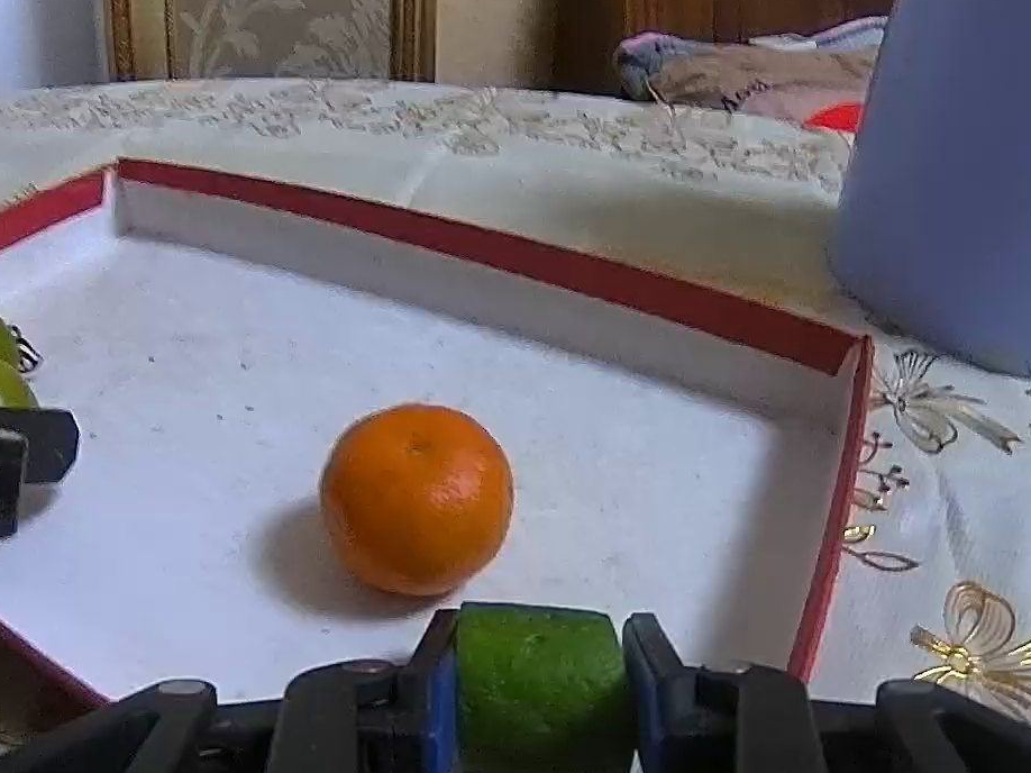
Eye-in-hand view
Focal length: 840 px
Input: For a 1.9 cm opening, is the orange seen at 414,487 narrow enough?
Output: No
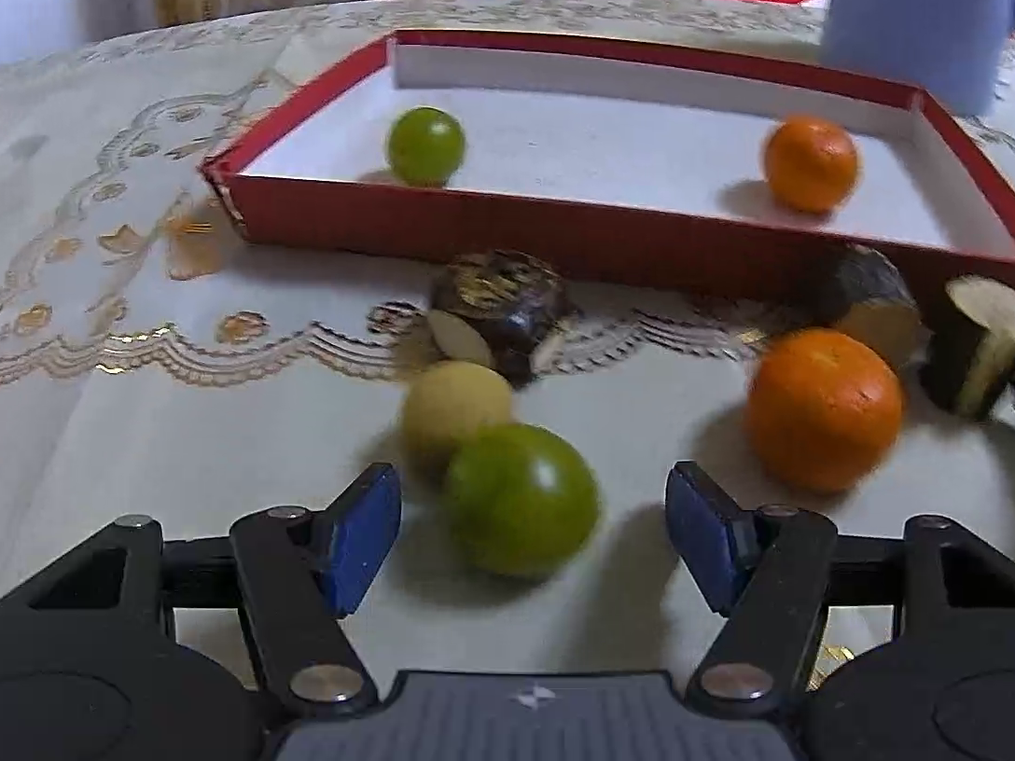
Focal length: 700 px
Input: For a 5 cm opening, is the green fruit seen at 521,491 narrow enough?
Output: Yes
